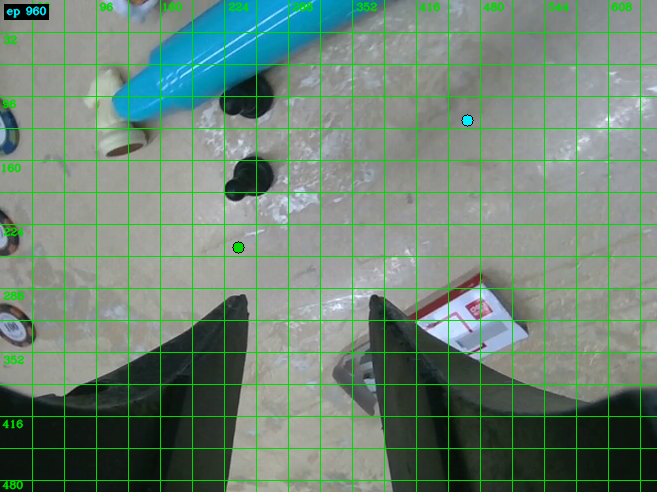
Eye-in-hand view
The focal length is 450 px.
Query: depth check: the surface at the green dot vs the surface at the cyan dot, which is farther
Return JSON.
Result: {"result": "surface at the green dot"}
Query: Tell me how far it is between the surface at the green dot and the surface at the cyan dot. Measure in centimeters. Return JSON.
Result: {"result_cm": 14.1}
